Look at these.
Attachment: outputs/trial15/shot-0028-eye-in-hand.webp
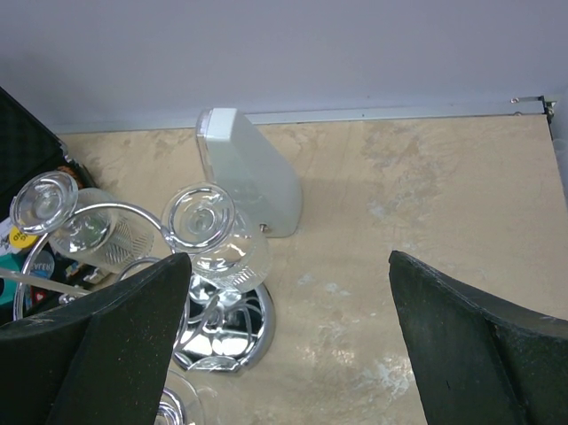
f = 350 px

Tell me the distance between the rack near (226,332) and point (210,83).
Roughly 374 mm.
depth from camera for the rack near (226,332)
Roughly 429 mm.
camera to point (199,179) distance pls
Roughly 548 mm.
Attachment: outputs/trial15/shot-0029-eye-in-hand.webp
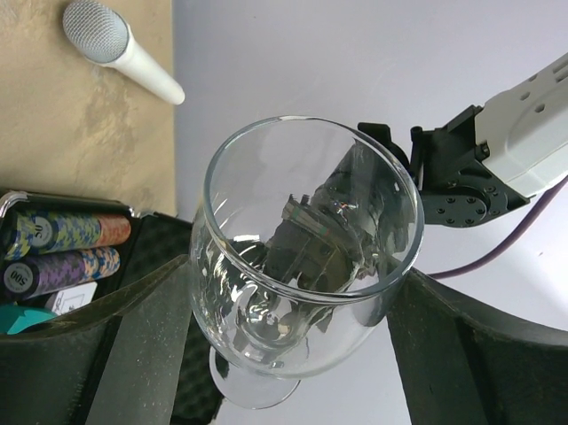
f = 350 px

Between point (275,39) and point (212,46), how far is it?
Roughly 99 mm.
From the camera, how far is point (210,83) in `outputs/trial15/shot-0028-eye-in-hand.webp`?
Roughly 545 mm.
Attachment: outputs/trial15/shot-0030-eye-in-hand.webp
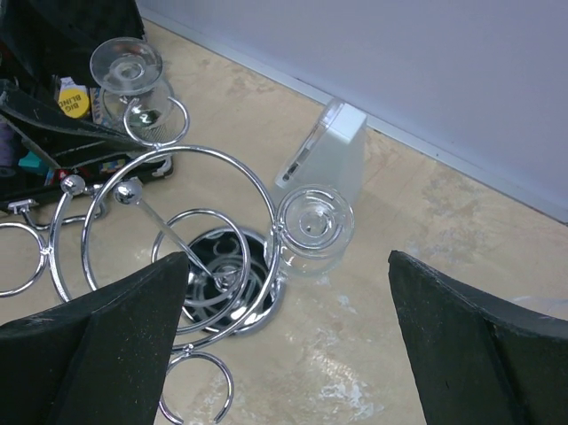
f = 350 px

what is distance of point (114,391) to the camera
Roughly 88 mm.
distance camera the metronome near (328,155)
Roughly 336 mm.
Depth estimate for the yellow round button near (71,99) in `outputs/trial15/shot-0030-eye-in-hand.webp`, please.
Roughly 500 mm.
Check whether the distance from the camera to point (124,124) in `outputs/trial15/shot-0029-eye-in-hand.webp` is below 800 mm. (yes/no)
Yes.
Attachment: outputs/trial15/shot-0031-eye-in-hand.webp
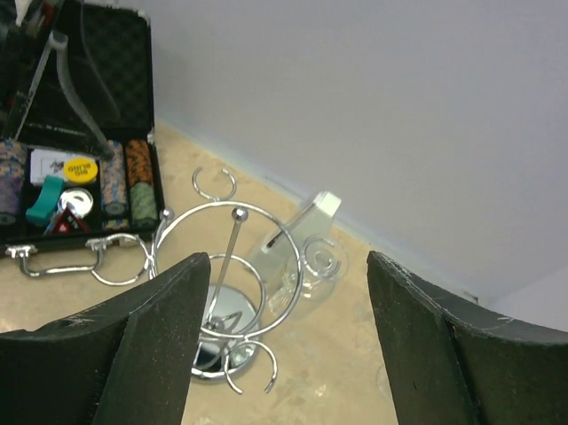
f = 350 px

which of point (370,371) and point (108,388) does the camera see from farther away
Point (370,371).
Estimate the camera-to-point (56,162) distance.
Roughly 571 mm.
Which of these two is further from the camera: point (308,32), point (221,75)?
Point (221,75).
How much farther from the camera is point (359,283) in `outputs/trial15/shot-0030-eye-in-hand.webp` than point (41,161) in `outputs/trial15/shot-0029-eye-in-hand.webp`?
151 mm.
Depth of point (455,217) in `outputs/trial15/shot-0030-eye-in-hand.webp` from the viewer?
Roughly 508 mm.
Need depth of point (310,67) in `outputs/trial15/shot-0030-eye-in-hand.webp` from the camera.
Roughly 557 mm.
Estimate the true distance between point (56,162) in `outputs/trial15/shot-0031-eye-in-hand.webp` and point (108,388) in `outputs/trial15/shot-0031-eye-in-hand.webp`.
Roughly 627 mm.
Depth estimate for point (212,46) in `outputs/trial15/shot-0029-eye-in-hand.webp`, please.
Roughly 520 mm.
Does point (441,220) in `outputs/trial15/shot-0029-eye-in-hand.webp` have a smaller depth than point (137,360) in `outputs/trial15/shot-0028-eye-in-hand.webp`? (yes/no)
No.
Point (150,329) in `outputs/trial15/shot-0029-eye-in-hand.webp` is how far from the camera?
Roughly 98 mm.
